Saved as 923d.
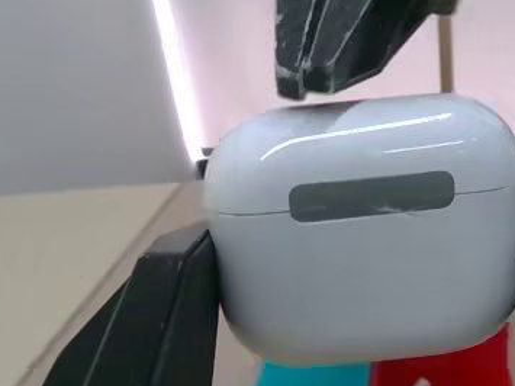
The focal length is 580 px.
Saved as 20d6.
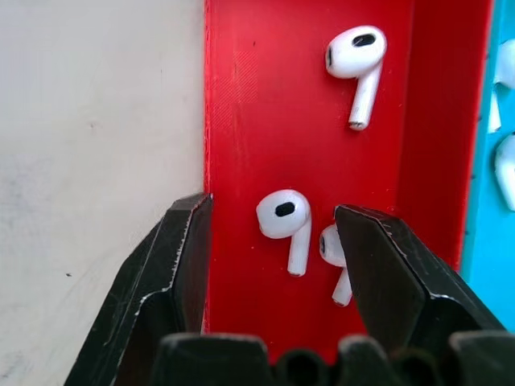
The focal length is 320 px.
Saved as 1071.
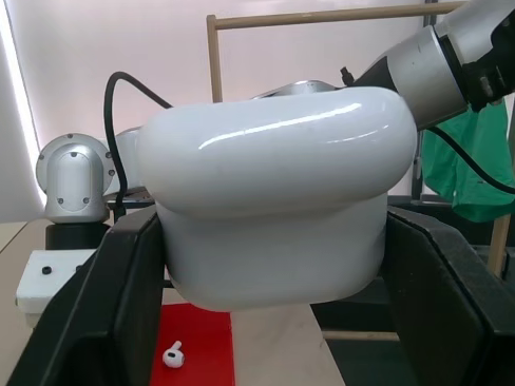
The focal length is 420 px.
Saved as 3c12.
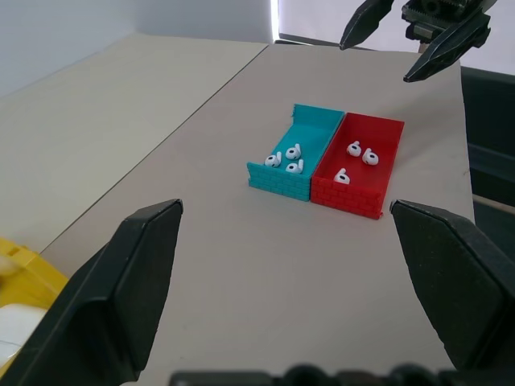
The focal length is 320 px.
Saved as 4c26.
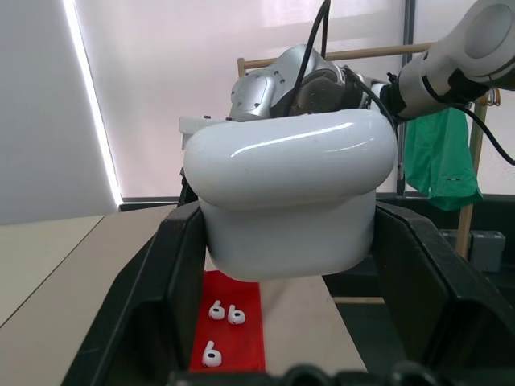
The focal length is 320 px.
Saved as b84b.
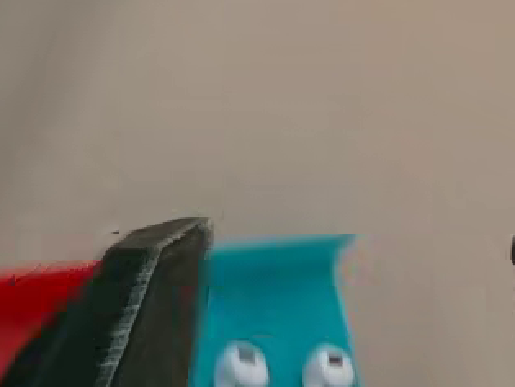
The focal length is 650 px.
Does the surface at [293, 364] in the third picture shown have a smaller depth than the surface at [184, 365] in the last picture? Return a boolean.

False

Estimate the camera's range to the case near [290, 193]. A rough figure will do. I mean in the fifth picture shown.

8 centimeters.

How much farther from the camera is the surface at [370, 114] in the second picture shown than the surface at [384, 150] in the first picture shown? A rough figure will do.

3 centimeters.

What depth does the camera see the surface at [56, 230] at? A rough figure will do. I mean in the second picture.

11 centimeters.

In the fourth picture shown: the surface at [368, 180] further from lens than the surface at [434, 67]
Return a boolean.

True

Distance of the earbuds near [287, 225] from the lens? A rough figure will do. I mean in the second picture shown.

11 centimeters.

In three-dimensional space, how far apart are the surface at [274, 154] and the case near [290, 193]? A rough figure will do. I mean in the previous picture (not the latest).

1 centimeter.

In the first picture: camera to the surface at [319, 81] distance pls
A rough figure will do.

10 centimeters.

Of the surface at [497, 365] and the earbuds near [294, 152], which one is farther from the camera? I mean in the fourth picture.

The earbuds near [294, 152].

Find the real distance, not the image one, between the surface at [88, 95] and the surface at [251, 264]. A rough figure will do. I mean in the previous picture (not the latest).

129 centimeters.

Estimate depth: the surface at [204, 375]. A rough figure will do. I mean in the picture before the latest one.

5 centimeters.

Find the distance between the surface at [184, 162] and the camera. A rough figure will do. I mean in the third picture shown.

7 centimeters.

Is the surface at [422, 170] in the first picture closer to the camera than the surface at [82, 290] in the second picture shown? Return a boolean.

True

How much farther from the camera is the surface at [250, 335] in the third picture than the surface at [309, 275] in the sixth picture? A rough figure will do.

15 centimeters.

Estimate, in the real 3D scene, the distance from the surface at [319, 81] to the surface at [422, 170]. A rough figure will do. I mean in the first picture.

2 centimeters.

